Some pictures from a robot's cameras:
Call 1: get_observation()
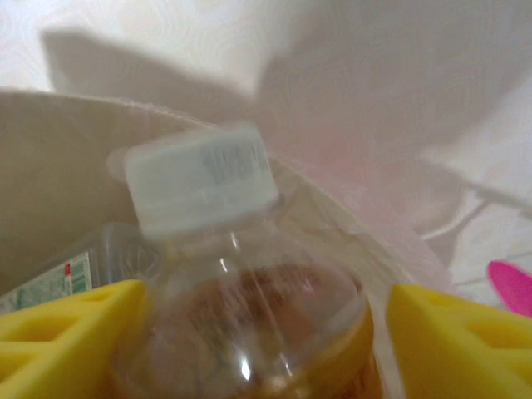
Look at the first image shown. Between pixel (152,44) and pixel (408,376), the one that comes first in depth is pixel (408,376).
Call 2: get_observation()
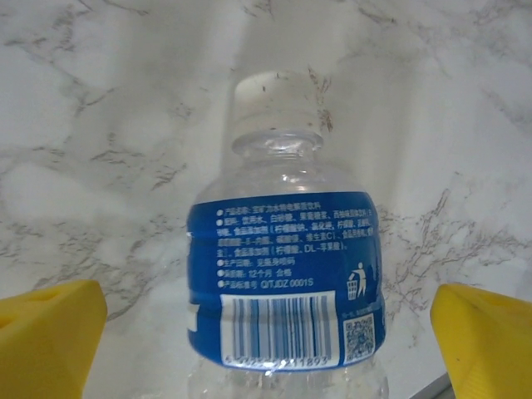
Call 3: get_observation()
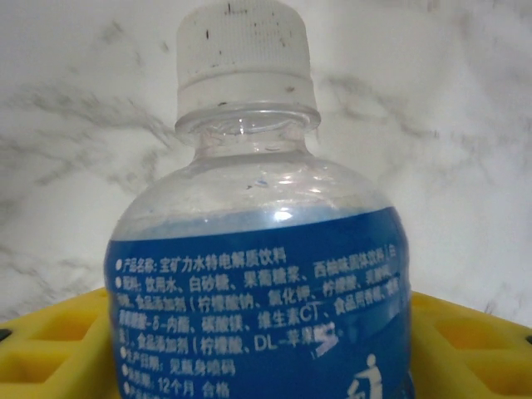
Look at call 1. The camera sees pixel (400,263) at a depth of 19.4 centimetres.
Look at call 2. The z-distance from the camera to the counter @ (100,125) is 12.3 centimetres.
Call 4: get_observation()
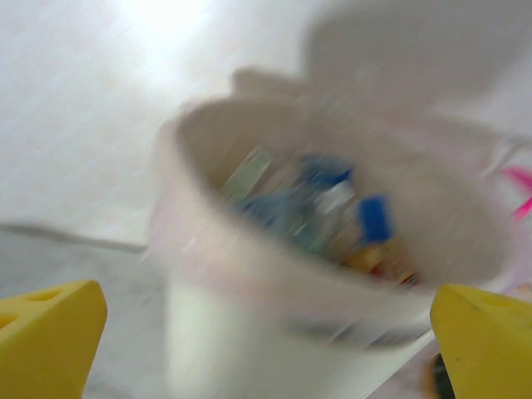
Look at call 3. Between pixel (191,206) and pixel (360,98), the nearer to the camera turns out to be pixel (191,206).
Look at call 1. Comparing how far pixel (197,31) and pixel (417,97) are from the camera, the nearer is pixel (197,31).
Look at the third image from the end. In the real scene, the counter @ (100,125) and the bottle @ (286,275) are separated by 9.2 centimetres, point to point.
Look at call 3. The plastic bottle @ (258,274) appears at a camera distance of 5.1 centimetres.
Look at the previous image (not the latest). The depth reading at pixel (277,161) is 7.0 centimetres.
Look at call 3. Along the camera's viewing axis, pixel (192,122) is 7.6 centimetres out.
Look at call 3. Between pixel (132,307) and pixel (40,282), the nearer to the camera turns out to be pixel (132,307).
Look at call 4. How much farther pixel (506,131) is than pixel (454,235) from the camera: 11.1 centimetres.
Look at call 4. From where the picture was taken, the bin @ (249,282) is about 17.3 centimetres away.
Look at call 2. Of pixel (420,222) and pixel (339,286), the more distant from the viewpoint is pixel (420,222).
